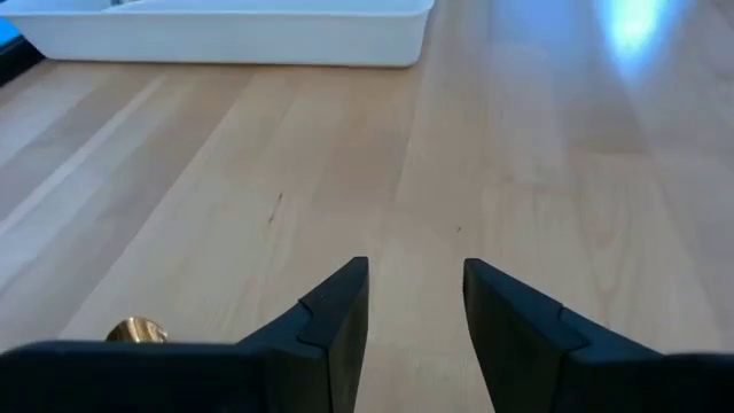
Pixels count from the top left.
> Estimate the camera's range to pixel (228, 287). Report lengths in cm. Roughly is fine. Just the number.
19
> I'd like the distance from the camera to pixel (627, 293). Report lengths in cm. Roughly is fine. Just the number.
17
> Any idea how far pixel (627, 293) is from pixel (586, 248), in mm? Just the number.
26
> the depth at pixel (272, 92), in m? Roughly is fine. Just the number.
0.30
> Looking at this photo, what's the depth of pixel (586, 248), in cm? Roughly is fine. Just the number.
18
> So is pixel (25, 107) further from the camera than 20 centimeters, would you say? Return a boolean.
True
